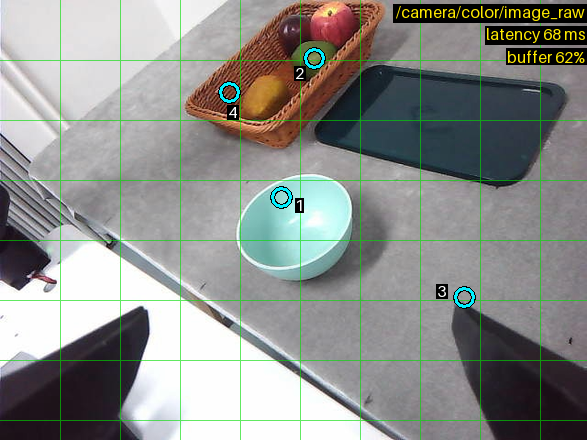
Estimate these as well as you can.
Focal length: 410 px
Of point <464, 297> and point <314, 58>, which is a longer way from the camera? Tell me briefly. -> Looks like point <314, 58>.
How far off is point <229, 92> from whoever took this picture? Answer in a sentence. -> Point <229, 92> sits about 64.6 centimeters away.
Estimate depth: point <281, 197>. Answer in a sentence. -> It's about 46.2 centimeters away.
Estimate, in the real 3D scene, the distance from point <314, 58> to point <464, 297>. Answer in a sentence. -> It comes to 39.1 centimeters.
